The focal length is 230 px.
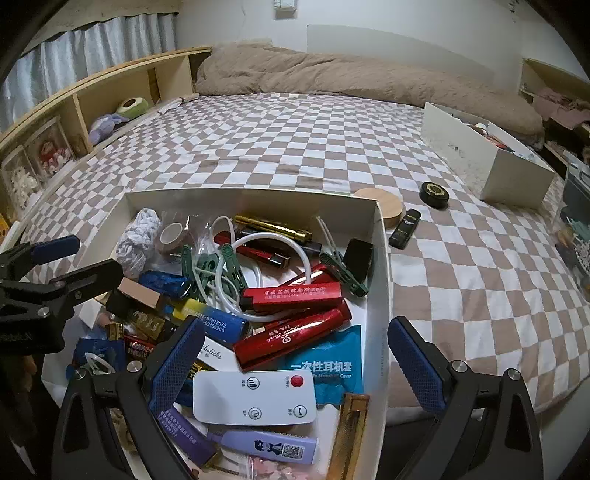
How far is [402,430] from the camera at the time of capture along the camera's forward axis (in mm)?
121

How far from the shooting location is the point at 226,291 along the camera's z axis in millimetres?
183

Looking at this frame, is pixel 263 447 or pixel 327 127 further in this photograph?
pixel 327 127

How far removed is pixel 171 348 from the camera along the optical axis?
0.077m

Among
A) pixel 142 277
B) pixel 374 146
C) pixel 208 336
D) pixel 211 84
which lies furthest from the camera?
pixel 211 84

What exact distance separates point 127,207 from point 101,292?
0.662 ft

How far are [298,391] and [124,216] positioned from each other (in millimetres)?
287

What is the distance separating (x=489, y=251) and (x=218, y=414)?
0.343 metres

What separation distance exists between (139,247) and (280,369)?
0.589 ft

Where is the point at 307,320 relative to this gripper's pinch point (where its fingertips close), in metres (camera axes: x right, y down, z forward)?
(0.007, 0.010, 0.028)

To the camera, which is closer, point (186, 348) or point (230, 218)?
point (186, 348)

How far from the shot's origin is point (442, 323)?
16.4 centimetres

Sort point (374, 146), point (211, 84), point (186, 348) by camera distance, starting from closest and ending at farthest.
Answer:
point (186, 348) < point (374, 146) < point (211, 84)

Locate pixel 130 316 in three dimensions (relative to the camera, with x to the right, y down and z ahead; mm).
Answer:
(-161, 59, 172)

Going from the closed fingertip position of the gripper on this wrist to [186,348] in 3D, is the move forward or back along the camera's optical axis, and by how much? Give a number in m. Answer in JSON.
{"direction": "back", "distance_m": 0.044}

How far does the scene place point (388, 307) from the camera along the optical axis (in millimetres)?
139

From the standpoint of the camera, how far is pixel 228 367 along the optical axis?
141 millimetres

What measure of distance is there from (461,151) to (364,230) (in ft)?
1.175

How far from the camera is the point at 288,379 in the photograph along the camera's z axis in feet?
0.436

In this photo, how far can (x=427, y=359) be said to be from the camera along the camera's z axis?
71 millimetres

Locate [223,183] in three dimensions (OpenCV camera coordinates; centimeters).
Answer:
(-11.6, -11.3, 33.8)

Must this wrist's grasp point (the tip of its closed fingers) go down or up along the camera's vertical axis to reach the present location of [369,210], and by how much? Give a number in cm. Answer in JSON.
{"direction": "up", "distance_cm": 7.7}

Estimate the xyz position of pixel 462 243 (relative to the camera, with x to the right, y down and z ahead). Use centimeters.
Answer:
(21.1, -1.4, 23.5)

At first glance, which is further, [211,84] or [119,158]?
[211,84]

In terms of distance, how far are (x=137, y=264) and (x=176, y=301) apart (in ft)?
0.230

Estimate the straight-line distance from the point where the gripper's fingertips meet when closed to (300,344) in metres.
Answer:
0.030

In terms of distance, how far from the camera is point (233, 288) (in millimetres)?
186
